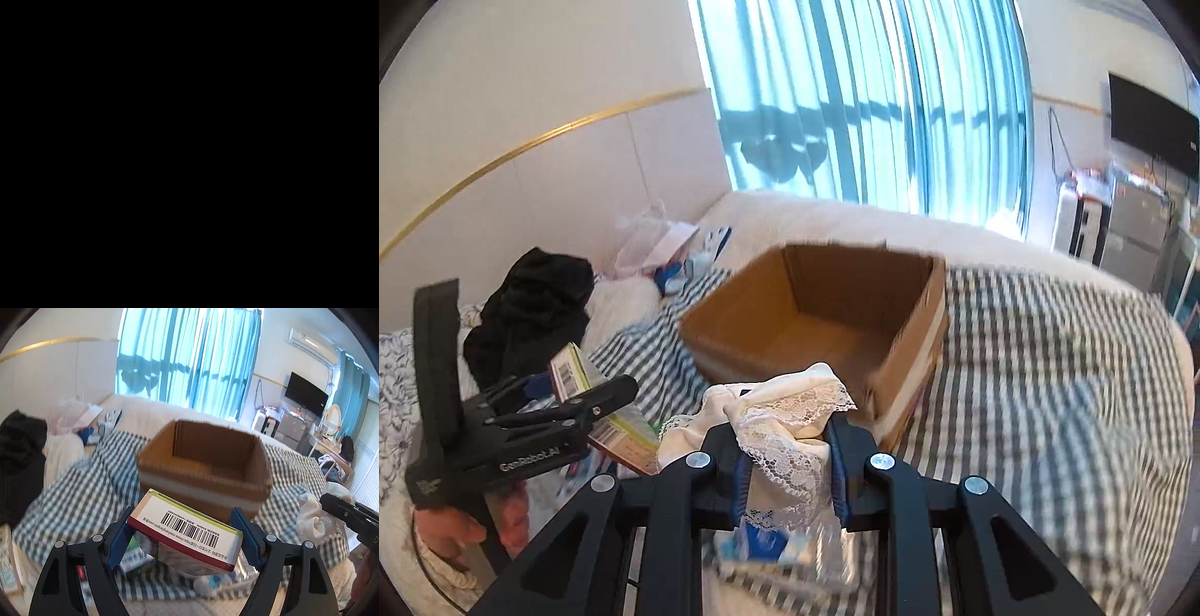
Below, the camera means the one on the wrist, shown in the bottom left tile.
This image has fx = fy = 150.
Prompt: In terms of distance from the camera, by what margin does the point at (183, 359) exceed the point at (138, 405)? A rough figure will do. Don't use digits.
Response: Ninety-two centimetres

Prompt: the barcoded carton at (187, 528) further from lens than the point at (254, 369)
(yes/no)
Response: No

Prompt: Tell me if the point at (202, 537) is beyond 12 centimetres from the camera. (yes/no)
Response: No

Prompt: The point at (61, 459) is how far from the camera? A rough figure will do. Don't use digits.
Response: Thirty-four centimetres

Prompt: Say how far the barcoded carton at (187, 528) is from the point at (138, 405). A rough figure will do. Don't use digits.
Response: Seventy-six centimetres

Prompt: Answer this for the image: the point at (183, 433) closer to the camera than the point at (165, 585)? (yes/no)
Response: No

